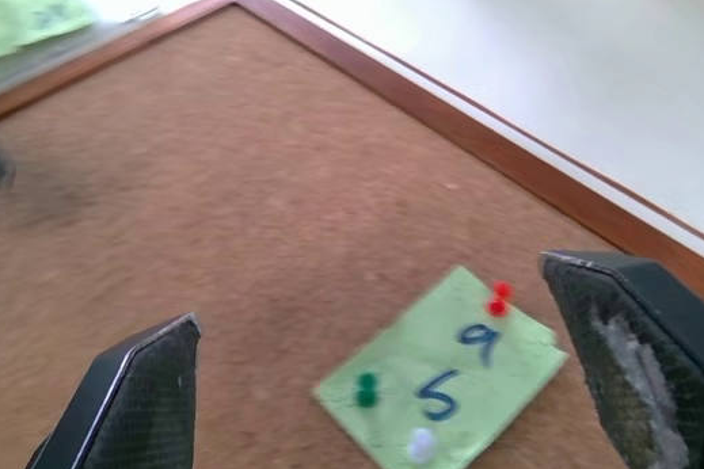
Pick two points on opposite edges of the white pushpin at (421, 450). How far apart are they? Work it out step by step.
Actual span ≈ 1.1 cm
Edge pixels: (421, 429), (421, 462)
Span in the image = 462 - 429 = 33 px
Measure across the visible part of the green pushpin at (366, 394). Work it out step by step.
Actual span ≈ 1.2 cm
Edge pixels: (366, 373), (366, 407)
Span in the image = 407 - 373 = 34 px
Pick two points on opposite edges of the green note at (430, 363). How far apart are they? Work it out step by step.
Actual span ≈ 5.1 cm
Edge pixels: (392, 325), (500, 433)
Span in the image = √((500 - 392)² + (433 - 325)²) = 153 px
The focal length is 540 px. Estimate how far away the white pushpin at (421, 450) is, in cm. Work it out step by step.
Depth = focal length × actual span / span in the image = 540 × 1.1 / 33 = 18.0 cm
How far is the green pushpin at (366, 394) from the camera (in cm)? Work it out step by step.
Depth = focal length × actual span / span in the image = 540 × 1.2 / 34 = 19.1 cm
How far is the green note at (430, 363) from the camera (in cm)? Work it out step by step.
Depth = focal length × actual span / span in the image = 540 × 5.1 / 153 = 18.0 cm
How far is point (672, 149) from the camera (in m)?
0.266
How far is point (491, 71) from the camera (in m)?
0.300
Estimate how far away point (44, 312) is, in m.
0.202
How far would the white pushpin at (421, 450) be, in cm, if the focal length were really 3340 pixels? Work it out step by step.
Depth = focal length × actual span / span in the image = 3340 × 1.1 / 33 = 111.3 cm
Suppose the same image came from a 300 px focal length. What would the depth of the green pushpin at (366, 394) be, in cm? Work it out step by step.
Depth = focal length × actual span / span in the image = 300 × 1.2 / 34 = 10.6 cm
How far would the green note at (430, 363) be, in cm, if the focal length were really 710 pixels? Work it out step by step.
Depth = focal length × actual span / span in the image = 710 × 5.1 / 153 = 23.7 cm
